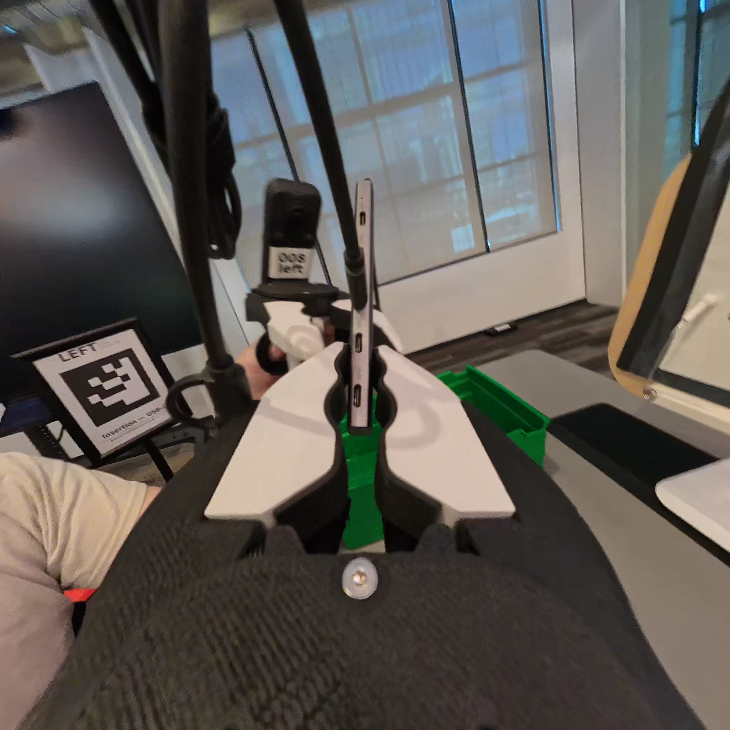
Measured from the camera, the point at (278, 132) is 2.48 m away.
Between the point at (279, 659) and the point at (535, 317), the greater distance from the camera belongs to the point at (535, 317).
Checking the point at (125, 97) against the point at (534, 115), the one with less depth is the point at (125, 97).
From the lens, the point at (234, 349) is about 2.60 m away.
The point at (535, 317) and the point at (125, 97) sit about 3.74 m from each other.
From the viewpoint of this photo, the point at (640, 23) is 2.26 m away.
